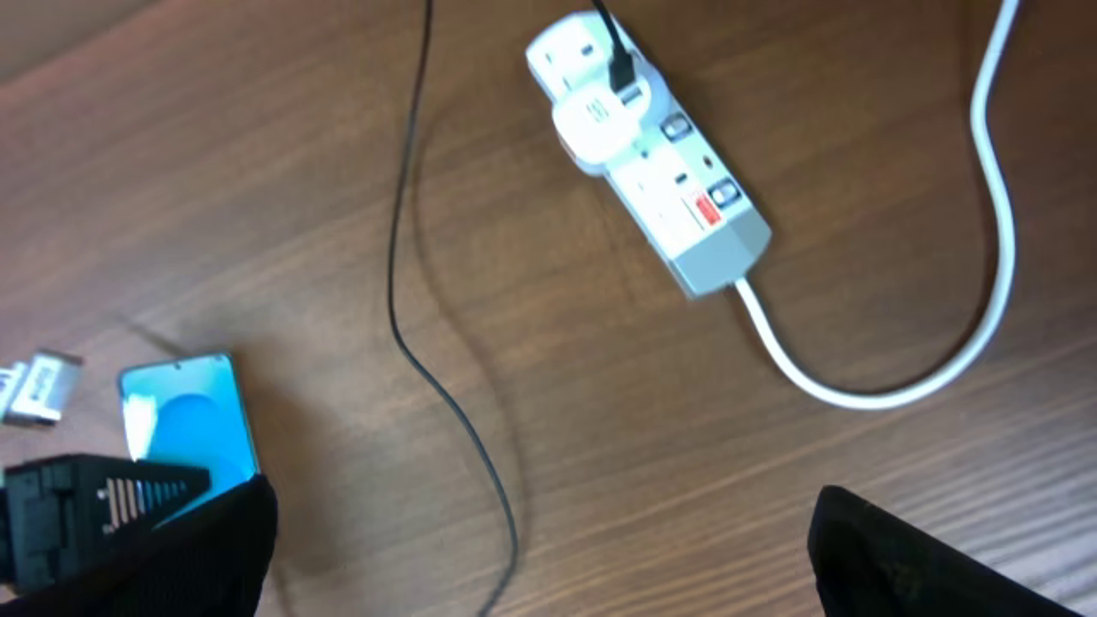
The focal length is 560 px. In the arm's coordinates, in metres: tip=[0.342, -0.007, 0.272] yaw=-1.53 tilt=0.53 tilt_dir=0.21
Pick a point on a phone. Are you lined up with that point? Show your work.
Phone: pixel (189, 420)
Going straight down, the gripper lands at: (585, 397)
Offset right in the picture ≈ -0.288 m
Offset up in the picture ≈ -0.021 m
Picture right, in the arm's axes = (cos(yaw), sin(yaw)) = (cos(-1.53), sin(-1.53)) = (0.041, -0.999)
Picture up, in the arm's axes = (-sin(yaw), cos(yaw)) = (0.999, 0.041)
Move = offset right × picture right + offset up × picture up = -0.288 × (0.041, -0.999) + (-0.021) × (0.999, 0.041) = (-0.033, 0.287) m
Target = tip + move = (0.342, -0.007) + (-0.033, 0.287) = (0.309, 0.280) m
Length of the move = √((-0.033)² + 0.287²) = 0.289 m
Lined up (within 0.02 m)? 0.289 ≥ 0.02, so no
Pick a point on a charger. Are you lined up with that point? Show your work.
Charger: pixel (391, 293)
Going straight down, the gripper lands at: (585, 397)
Offset right in the picture ≈ -0.140 m
Offset up in the picture ≈ 0.072 m
Picture right, in the arm's axes = (cos(yaw), sin(yaw)) = (cos(-1.53), sin(-1.53)) = (0.041, -0.999)
Picture up, in the arm's axes = (-sin(yaw), cos(yaw)) = (0.999, 0.041)
Move = offset right × picture right + offset up × picture up = -0.140 × (0.041, -0.999) + 0.072 × (0.999, 0.041) = (0.066, 0.143) m
Target = tip + move = (0.342, -0.007) + (0.066, 0.143) = (0.408, 0.136) m
Length of the move = √(0.066² + 0.143²) = 0.157 m
Lined up (within 0.02 m)? 0.157 ≥ 0.02, so no
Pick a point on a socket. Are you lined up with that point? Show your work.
Socket: pixel (660, 146)
Going straight down, the gripper lands at: (585, 397)
Offset right in the picture ≈ 0.050 m
Offset up in the picture ≈ 0.165 m
Picture right, in the arm's axes = (cos(yaw), sin(yaw)) = (cos(-1.53), sin(-1.53)) = (0.041, -0.999)
Picture up, in the arm's axes = (-sin(yaw), cos(yaw)) = (0.999, 0.041)
Move = offset right × picture right + offset up × picture up = 0.050 × (0.041, -0.999) + 0.165 × (0.999, 0.041) = (0.167, -0.043) m
Target = tip + move = (0.342, -0.007) + (0.167, -0.043) = (0.509, -0.050) m
Length of the move = √(0.167² + (-0.043)²) = 0.172 m
Lined up (within 0.02 m)? 0.172 ≥ 0.02, so no
